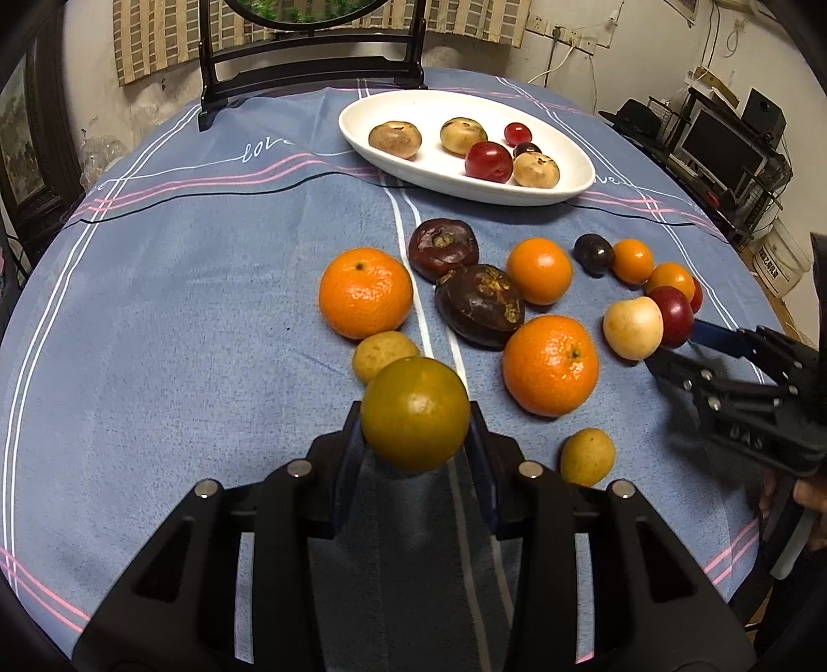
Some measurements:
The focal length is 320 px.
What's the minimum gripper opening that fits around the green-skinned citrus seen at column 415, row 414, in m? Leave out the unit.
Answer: 0.037
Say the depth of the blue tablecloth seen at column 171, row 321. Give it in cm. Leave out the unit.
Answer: 14.6
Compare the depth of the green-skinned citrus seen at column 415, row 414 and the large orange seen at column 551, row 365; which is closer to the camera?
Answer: green-skinned citrus
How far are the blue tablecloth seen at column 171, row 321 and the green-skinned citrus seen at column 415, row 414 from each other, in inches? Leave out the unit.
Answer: 6.1
